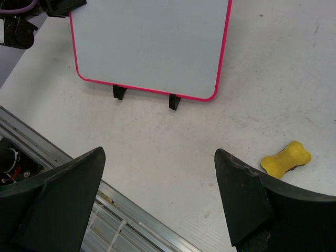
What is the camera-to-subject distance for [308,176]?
1.087 feet

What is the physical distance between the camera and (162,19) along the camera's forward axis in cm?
38.3

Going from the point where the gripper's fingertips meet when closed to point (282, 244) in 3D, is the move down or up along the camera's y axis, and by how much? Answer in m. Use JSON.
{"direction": "down", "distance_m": 0.021}

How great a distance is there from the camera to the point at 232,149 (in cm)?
38.5

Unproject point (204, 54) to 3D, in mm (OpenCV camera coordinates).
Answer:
(66, -135, 369)

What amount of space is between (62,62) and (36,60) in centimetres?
12.8

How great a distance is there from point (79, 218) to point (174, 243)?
313 mm

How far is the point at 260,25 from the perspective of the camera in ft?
1.440

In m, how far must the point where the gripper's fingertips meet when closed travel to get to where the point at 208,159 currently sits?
0.262

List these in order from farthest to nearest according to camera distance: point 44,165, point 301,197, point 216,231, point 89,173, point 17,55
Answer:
point 17,55, point 44,165, point 216,231, point 89,173, point 301,197

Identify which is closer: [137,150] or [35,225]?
[35,225]

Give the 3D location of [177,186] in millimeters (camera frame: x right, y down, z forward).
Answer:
(19, 111, 400)

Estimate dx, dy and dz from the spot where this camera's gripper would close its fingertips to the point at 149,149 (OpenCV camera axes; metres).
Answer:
(-0.035, 0.028, 0.294)

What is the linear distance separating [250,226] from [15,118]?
0.755 meters

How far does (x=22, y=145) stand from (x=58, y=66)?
256 millimetres

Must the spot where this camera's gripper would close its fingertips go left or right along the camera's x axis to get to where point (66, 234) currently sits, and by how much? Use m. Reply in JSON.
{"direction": "left", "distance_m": 0.041}

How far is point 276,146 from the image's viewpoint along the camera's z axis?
1.182ft

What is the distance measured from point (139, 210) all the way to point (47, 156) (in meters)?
0.307

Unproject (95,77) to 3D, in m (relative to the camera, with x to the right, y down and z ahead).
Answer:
(-0.173, -0.124, 0.491)

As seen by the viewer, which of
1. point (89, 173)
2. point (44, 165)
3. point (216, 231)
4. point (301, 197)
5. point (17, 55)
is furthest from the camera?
point (17, 55)

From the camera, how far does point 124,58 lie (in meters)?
0.444

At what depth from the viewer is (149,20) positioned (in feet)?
1.296

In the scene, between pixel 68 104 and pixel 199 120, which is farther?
pixel 68 104

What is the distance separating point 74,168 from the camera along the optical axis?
10.3 cm

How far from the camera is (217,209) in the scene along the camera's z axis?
1.192ft

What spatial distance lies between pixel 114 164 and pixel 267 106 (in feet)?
1.110

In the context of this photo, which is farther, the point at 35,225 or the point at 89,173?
the point at 89,173
